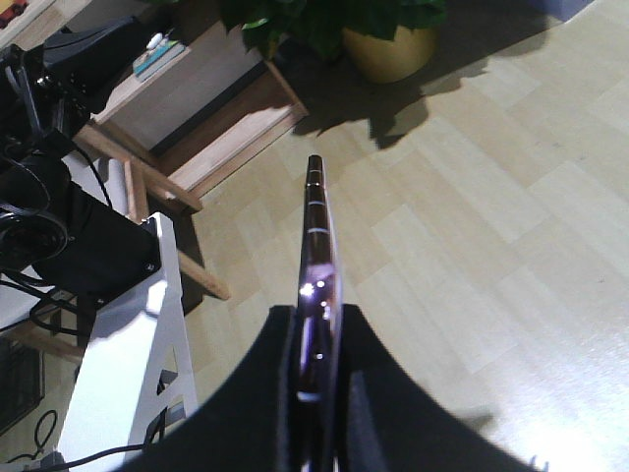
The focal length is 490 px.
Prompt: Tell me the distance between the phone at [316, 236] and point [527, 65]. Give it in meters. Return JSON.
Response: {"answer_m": 1.530}

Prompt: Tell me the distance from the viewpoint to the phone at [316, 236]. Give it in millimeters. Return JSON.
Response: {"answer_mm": 125}

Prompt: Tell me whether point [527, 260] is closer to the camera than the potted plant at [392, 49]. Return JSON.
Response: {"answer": true}

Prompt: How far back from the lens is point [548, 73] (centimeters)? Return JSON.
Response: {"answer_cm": 138.8}

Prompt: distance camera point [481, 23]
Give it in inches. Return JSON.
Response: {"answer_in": 64.1}

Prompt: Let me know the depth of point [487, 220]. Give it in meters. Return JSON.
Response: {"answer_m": 1.244}

